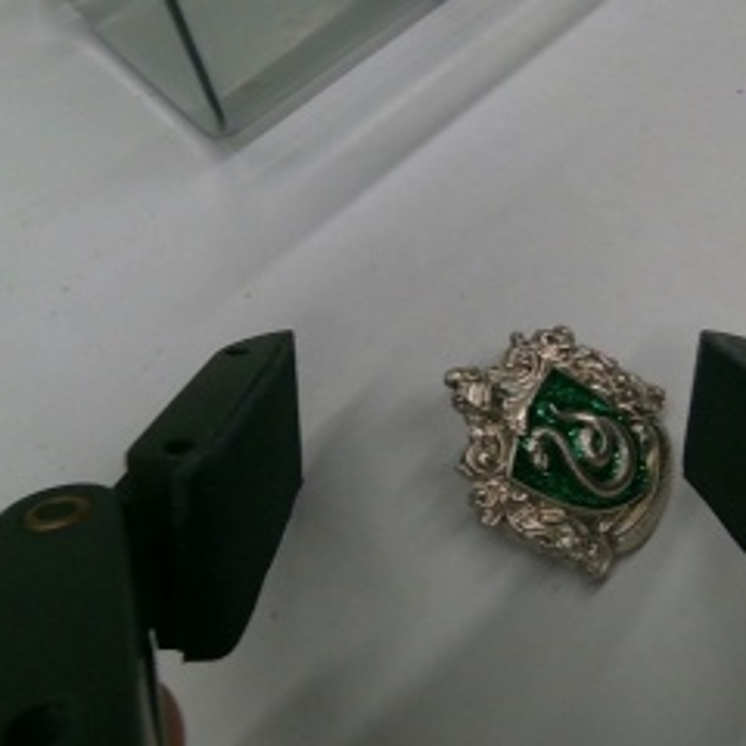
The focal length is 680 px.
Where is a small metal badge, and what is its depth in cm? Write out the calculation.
Position in the image: (567, 455)
Edges: (448, 387), (665, 495)
Span in the image = √((665 - 448)² + (495 - 387)²) = 242 px
True span ≈ 3.9 cm
Depth = focal length × true span / span in the image = 680 × 3.9 / 242 = 11.0 cm
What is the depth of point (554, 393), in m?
0.104
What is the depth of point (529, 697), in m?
0.100
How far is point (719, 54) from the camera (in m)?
0.146
